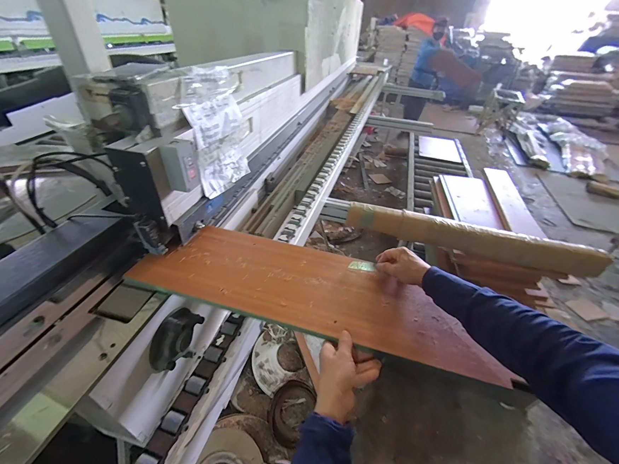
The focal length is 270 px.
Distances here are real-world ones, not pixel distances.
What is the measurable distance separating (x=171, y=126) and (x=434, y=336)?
24.88 inches

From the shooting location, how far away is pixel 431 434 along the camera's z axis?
1.074 m

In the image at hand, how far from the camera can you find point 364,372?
0.422 m

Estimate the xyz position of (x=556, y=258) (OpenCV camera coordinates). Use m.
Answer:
(0.810, 0.087, 0.871)

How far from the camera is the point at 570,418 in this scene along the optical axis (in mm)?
310

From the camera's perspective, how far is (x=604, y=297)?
1626 millimetres

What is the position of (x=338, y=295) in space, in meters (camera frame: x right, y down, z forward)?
(0.057, 0.124, 0.520)

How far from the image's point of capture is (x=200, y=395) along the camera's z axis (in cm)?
39.3

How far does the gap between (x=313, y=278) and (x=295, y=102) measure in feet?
3.082

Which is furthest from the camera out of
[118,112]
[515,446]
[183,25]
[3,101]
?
[183,25]

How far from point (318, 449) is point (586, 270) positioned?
1056mm

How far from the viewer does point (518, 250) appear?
0.893 metres

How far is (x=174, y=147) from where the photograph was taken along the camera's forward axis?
47.1 cm

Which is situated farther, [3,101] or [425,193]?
[425,193]

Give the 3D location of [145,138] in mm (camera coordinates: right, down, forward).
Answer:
(-303, -173, 489)

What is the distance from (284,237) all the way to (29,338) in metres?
0.494

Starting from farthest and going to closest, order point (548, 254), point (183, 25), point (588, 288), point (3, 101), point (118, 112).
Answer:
1. point (588, 288)
2. point (183, 25)
3. point (548, 254)
4. point (3, 101)
5. point (118, 112)

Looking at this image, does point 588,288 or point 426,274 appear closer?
point 426,274

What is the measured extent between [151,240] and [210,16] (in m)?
1.158

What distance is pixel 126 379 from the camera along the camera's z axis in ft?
1.560

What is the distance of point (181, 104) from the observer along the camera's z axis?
1.812 ft

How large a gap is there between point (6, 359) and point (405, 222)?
1.009m

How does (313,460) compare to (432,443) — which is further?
(432,443)
